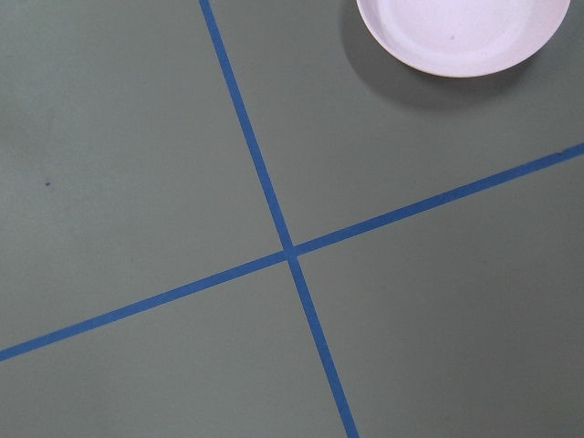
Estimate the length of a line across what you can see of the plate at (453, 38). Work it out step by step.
Physical span ≈ 15.9 cm
Edge pixels: (375, 38), (549, 38)
Span in pixels = 549 - 375 = 174 px
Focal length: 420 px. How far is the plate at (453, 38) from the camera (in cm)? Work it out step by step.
Depth = focal length * physical span / span in pixels = 420 * 15.9 / 174 = 38.4 cm
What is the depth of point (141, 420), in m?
0.400
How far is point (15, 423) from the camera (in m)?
0.411
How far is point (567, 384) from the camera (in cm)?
36.8
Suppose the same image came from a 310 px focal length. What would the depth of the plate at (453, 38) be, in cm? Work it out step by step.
Depth = focal length * physical span / span in pixels = 310 * 15.9 / 174 = 28.3 cm
